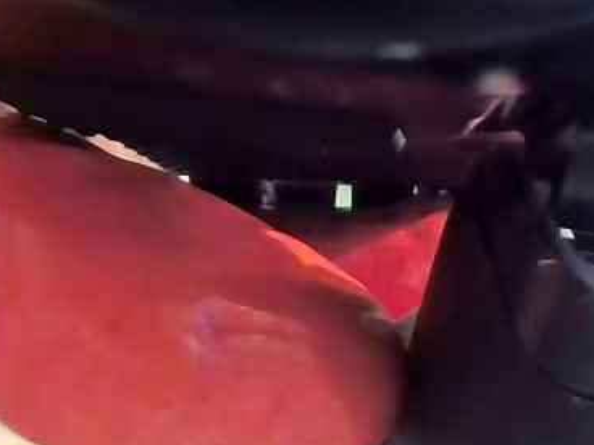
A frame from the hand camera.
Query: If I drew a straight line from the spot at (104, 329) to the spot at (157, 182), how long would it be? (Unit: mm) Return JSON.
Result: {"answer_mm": 22}
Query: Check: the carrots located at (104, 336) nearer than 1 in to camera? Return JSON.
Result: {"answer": false}
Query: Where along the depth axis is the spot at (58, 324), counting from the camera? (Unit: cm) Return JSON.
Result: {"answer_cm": 6.7}
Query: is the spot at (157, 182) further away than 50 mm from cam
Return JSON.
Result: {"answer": true}
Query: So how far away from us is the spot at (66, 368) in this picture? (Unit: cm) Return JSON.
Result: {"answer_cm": 6.8}
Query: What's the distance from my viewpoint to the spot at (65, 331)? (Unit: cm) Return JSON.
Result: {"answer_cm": 6.7}
